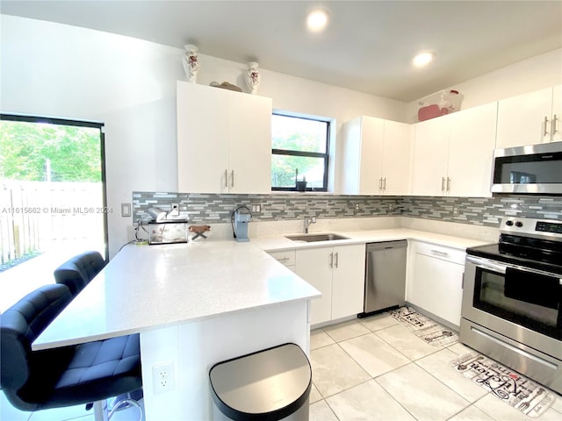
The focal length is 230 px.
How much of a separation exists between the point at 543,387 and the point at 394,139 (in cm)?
254

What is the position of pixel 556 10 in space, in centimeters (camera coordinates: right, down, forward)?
(190, -138, 162)

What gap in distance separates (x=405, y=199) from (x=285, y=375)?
319 centimetres

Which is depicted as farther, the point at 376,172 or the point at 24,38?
the point at 376,172

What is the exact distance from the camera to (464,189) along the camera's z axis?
247 cm

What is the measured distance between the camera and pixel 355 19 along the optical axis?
5.69 ft

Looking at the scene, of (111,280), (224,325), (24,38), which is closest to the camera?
(224,325)

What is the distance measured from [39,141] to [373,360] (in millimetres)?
3268

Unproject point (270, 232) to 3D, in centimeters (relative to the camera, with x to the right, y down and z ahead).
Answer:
(-12, 26, 269)

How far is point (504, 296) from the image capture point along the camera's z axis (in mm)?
1913

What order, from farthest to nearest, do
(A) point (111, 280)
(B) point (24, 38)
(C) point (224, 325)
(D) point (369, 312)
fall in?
(D) point (369, 312), (B) point (24, 38), (A) point (111, 280), (C) point (224, 325)

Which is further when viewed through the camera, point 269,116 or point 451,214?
point 451,214

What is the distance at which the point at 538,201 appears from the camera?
220 cm

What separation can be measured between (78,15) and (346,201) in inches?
120

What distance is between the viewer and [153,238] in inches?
82.0

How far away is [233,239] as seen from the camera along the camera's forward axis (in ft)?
8.01

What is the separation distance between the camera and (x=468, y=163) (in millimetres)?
2439

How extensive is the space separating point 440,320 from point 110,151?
11.9 ft

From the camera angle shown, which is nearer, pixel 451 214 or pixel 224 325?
pixel 224 325

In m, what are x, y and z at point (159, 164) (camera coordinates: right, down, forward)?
(-1.14, -0.43, 2.19)

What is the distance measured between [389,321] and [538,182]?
1.83 meters

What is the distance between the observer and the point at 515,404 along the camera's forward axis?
5.14 ft

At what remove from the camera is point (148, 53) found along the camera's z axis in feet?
6.88
